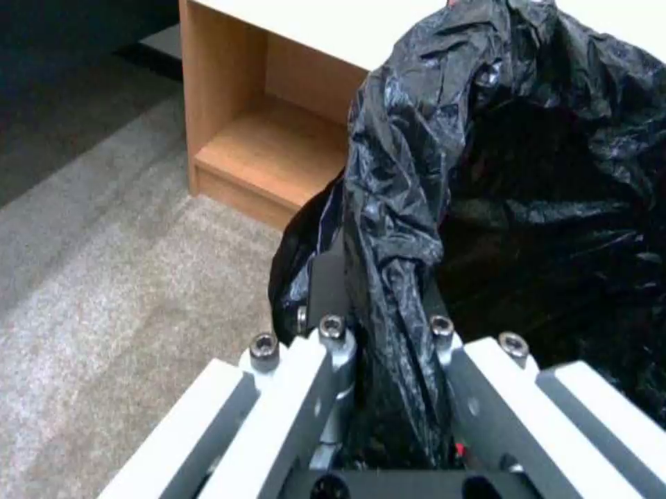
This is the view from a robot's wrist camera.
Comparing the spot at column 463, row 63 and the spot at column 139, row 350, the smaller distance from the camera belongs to the spot at column 463, row 63.
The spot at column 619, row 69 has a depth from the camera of 14.5 centimeters.
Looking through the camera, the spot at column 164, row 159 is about 71.9 centimeters away.
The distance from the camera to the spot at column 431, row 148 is 11.1 centimeters.
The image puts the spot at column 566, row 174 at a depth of 16.5 centimeters.
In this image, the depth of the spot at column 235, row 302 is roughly 54.1 centimeters.
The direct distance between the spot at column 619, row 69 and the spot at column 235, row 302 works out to 49.9 centimeters.
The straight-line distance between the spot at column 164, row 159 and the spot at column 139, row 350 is 36.9 centimeters.
